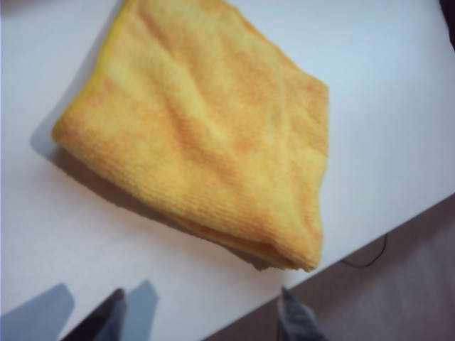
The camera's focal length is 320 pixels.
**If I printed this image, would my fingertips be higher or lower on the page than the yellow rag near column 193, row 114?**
lower

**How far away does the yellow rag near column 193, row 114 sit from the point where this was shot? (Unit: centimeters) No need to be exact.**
about 17 centimeters

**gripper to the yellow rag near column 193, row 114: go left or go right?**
left

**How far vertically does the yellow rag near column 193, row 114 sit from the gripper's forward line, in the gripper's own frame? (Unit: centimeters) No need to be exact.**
up by 2 centimeters

